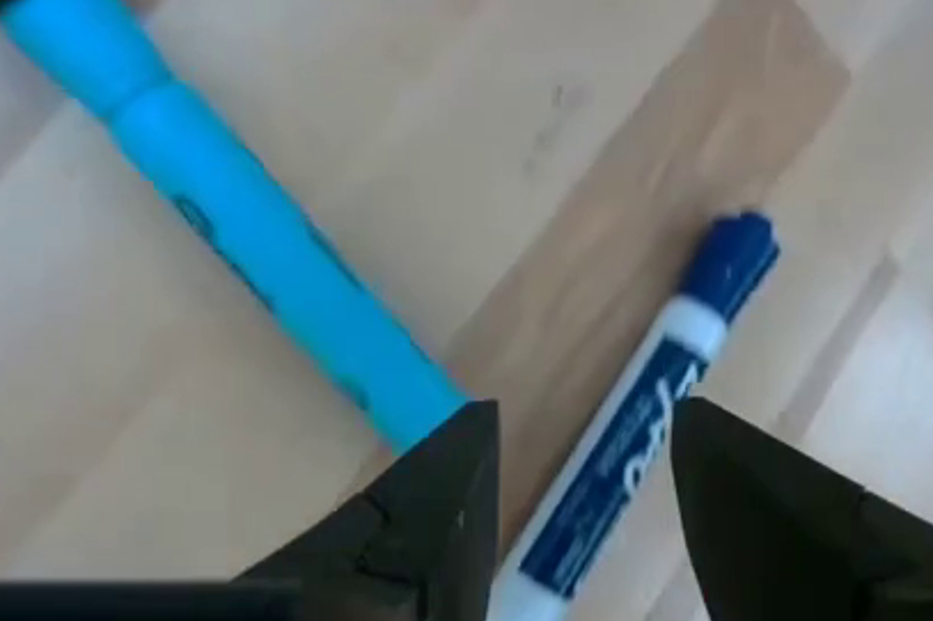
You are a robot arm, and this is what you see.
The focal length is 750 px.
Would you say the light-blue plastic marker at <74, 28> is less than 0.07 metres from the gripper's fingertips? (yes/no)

No.

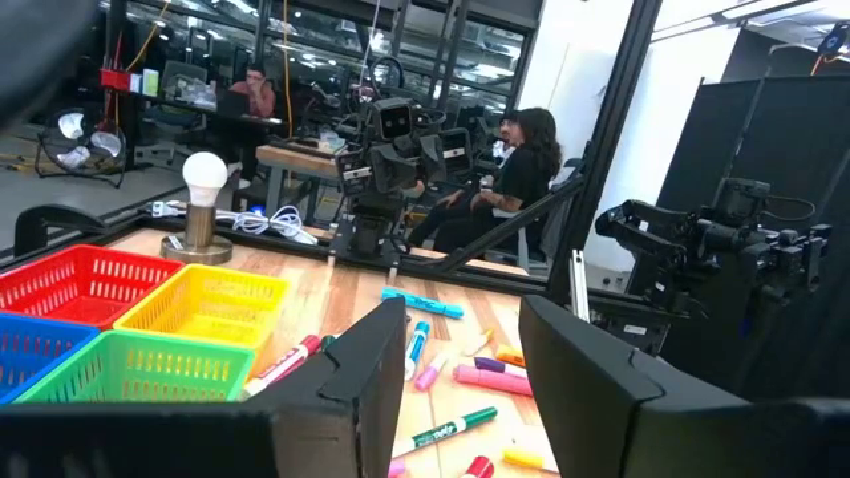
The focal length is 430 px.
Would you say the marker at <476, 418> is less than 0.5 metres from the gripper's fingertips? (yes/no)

Yes.

